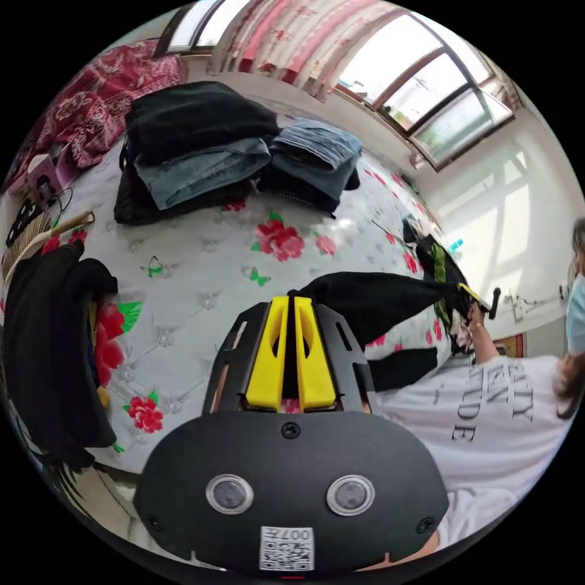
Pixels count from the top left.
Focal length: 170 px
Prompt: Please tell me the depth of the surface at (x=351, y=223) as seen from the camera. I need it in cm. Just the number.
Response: 72.7

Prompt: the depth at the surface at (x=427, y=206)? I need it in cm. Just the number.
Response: 178.2

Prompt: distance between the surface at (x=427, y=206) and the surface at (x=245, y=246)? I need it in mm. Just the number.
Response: 2656

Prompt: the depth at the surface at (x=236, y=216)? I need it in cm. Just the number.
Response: 48.1

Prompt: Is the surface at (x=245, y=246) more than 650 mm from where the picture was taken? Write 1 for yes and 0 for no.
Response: 0

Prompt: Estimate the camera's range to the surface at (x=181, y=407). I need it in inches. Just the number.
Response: 10.9

